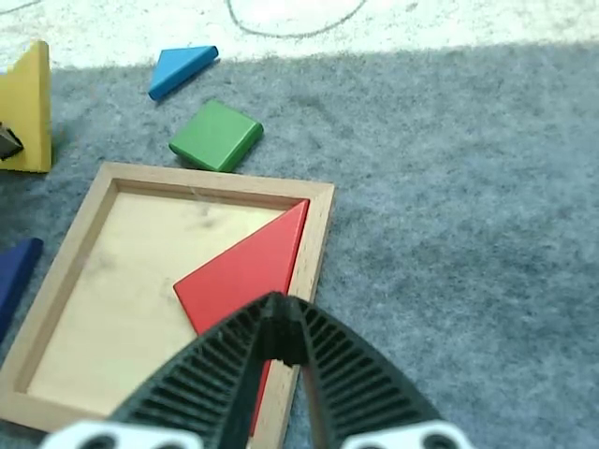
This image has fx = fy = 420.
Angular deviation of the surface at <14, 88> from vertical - 61°
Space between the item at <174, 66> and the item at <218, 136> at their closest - 31 millimetres
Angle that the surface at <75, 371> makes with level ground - 1°
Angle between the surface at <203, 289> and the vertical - 88°
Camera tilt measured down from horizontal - 60°
